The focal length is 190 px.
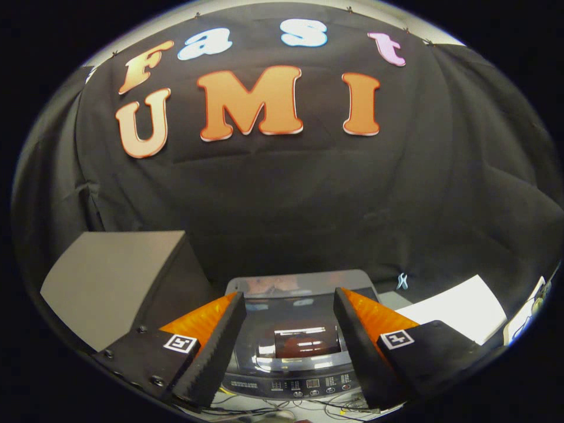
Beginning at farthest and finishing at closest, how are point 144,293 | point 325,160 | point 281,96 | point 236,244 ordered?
point 236,244
point 325,160
point 281,96
point 144,293

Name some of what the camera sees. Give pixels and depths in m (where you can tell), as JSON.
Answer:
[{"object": "control strip", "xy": [307, 385]}, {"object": "cloth wall", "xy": [284, 194], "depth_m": 0.724}]

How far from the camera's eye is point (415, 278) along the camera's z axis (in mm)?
991

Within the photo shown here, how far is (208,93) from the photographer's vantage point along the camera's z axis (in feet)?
1.673

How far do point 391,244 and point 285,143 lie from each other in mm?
803

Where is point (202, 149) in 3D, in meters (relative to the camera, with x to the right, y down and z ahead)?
(-0.286, -0.257, 0.618)

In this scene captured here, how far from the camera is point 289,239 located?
2.716ft

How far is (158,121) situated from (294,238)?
795 millimetres

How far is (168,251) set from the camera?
23.8 cm

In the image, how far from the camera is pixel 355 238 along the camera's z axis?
2.834 feet

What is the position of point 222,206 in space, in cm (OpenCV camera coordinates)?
(-23.6, -2.4, 73.7)

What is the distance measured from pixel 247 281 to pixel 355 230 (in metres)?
0.598

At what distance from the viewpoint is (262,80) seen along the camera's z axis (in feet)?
1.670

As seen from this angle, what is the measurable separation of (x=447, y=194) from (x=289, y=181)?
2.837ft

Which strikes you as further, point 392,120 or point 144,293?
point 392,120

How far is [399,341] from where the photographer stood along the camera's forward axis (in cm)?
5.5

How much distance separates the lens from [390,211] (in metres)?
0.802

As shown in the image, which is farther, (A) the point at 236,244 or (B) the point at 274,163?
(A) the point at 236,244
